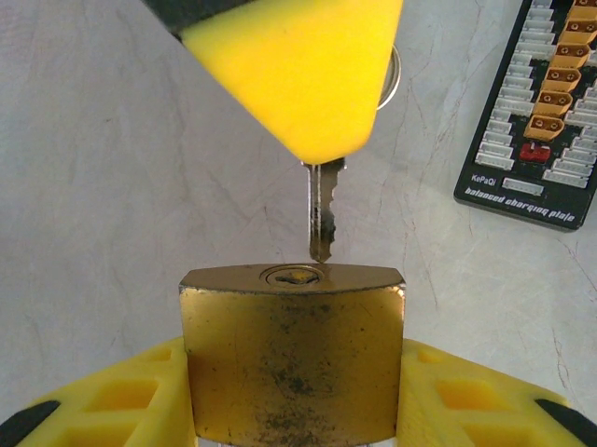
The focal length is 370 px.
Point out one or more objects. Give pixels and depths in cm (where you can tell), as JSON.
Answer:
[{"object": "worn brass padlock", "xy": [294, 358], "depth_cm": 7.3}, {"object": "board", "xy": [541, 112], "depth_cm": 20.7}, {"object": "silver key", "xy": [322, 209]}]

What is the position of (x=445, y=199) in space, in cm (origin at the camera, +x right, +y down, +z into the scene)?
(10.0, -1.6, 24.1)

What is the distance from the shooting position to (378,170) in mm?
261

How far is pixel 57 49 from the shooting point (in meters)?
0.44

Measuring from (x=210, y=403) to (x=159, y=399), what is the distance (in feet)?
0.04

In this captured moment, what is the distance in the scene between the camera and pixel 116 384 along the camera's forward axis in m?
0.07

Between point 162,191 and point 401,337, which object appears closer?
point 401,337

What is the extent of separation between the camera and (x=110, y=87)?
1.277ft

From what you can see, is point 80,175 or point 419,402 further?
point 80,175

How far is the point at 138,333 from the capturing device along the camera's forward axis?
33.4 cm

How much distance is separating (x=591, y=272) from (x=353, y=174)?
0.15m

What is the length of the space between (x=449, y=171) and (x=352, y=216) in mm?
71

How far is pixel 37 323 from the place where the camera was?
39.5cm

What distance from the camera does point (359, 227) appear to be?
262 mm

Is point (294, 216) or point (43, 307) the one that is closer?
point (294, 216)

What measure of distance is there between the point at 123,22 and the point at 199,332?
43.1cm

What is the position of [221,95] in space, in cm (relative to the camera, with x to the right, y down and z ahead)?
(-6.4, -11.6, 32.6)

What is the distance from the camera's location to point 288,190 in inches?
11.36
